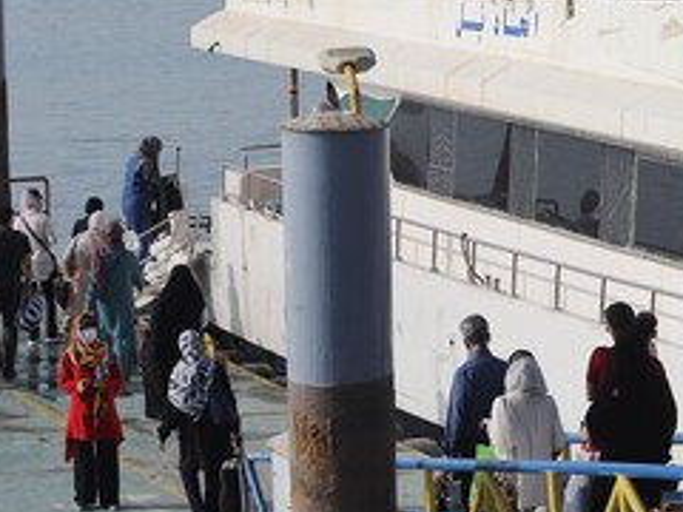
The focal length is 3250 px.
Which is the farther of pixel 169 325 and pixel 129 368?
pixel 129 368

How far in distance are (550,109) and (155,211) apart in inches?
263

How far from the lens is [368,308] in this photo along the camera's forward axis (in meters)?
12.9

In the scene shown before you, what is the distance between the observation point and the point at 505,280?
21.1 metres

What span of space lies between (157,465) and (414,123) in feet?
12.7

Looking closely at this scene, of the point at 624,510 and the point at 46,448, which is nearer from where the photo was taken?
the point at 624,510

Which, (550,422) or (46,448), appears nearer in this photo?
(550,422)

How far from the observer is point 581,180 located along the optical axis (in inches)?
789

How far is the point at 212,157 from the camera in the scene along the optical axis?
46172 mm

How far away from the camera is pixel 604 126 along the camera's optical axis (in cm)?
1935

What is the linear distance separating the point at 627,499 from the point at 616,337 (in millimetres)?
1386

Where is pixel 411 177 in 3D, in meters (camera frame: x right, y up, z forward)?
(0.48, 0.54, 22.53)

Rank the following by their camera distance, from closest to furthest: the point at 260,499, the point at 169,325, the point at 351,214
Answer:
the point at 351,214
the point at 260,499
the point at 169,325

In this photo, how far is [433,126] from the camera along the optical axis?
869 inches

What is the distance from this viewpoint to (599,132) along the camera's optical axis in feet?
63.8

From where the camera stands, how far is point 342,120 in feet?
42.2

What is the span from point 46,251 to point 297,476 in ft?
36.8

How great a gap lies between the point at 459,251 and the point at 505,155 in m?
0.93

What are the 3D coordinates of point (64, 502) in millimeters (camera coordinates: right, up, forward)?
(-1590, -1413, 18757)

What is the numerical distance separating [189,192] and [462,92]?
844 inches

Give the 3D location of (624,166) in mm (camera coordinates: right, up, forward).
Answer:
(1696, 539, 19475)

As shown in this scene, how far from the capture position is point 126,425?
2082 centimetres

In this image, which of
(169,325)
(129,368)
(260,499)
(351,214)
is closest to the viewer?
(351,214)
